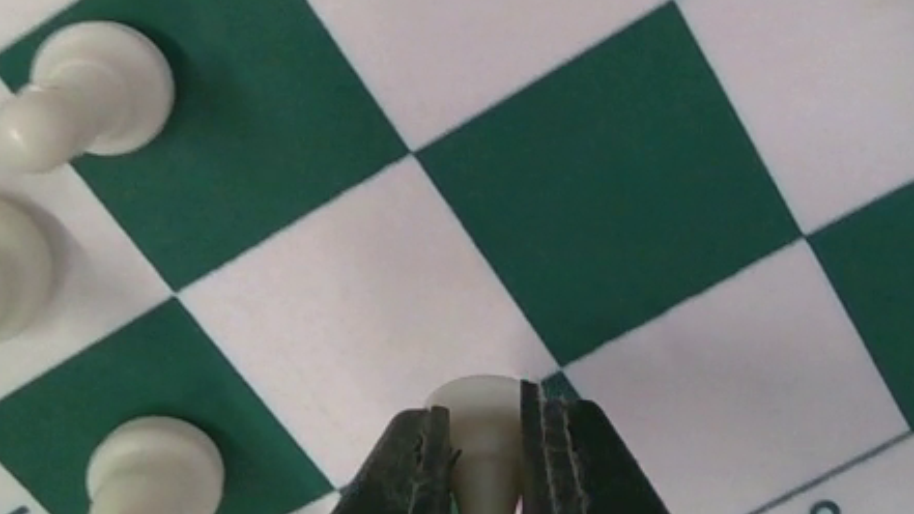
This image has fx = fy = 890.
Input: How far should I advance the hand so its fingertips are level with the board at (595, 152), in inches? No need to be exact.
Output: 1 in in the pointing direction.
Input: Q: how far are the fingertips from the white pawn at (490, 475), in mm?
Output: Approximately 4 mm.
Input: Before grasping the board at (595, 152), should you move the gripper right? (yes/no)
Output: Yes.
